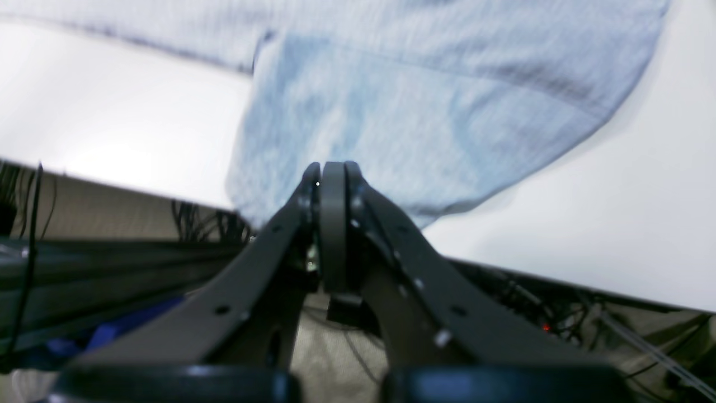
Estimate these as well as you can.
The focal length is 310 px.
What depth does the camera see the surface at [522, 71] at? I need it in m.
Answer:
0.196
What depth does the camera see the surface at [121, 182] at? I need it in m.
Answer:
0.187
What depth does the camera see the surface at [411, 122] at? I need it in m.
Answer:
0.190
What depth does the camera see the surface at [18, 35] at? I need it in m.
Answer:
0.198
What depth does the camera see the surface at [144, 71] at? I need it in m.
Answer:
0.196
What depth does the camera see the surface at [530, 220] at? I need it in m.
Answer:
0.187
